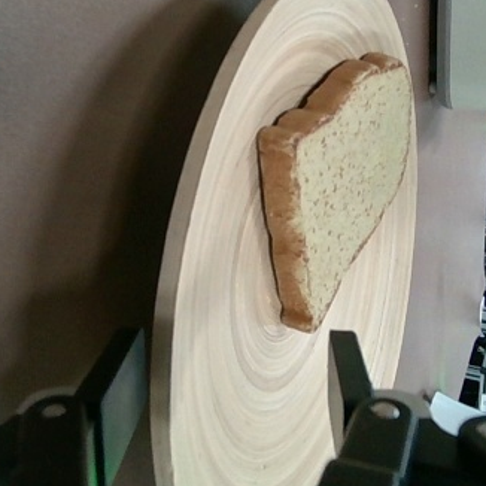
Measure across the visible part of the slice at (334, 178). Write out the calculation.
True size ≈ 12.2 cm
Endpoints: (334, 69), (334, 295)
Apparent size = 295 − 69 = 226 px
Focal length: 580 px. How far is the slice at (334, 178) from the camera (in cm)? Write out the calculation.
Depth = focal length × true size / apparent size = 580 × 12.2 / 226 = 31.3 cm
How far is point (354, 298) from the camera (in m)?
0.38
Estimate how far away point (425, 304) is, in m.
0.75
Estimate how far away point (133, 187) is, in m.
0.21
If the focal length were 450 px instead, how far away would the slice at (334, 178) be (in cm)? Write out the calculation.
Depth = focal length × true size / apparent size = 450 × 12.2 / 226 = 24.3 cm
